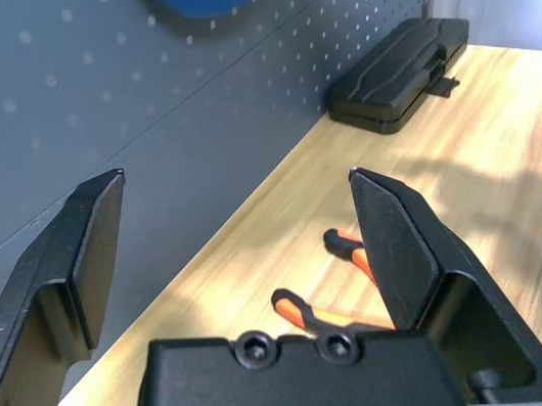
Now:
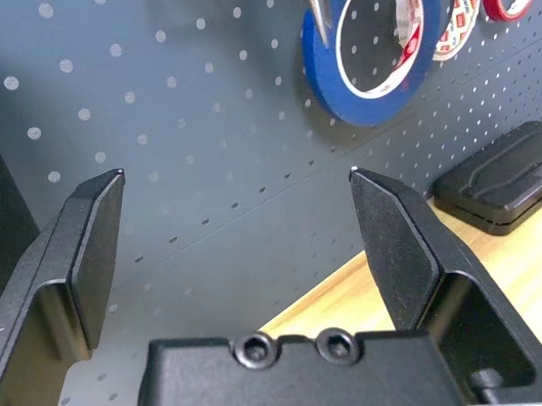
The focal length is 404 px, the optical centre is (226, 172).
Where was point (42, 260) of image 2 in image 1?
on the gripper
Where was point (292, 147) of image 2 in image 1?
[151, 74]
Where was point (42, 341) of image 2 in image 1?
on the gripper
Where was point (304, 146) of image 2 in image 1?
[165, 72]
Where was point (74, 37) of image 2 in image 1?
out of view
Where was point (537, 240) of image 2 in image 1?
[425, 130]
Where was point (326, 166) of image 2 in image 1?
[199, 91]
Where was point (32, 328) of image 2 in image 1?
on the gripper
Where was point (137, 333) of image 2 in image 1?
hidden
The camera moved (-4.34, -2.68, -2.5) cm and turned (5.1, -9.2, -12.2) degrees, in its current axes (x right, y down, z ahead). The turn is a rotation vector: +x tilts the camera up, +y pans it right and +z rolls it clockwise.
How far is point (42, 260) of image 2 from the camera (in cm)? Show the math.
Match in image 1: it moves with the camera, so can't triangulate
Depth by eye: about 8.3 cm
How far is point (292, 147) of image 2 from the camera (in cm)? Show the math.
Match in image 1: (151, 74)
Lens distortion: small
Corrected for the turn = (151, 74) rotated by (-5.1, 9.2, 12.2) degrees = (235, 106)
Shift in x = 235 - 292 = -57 px
Pixels from centre = 235 - 226 = 9 px
Depth = (focal length * move right - pixels from centre * move ahead) / shift = (404 * (-4.34) - 9 * (-2.5)) / (-57) = (-1753.36 - (-22.5)) / (-57) = -1730.86 / (-57) = 30.4 cm
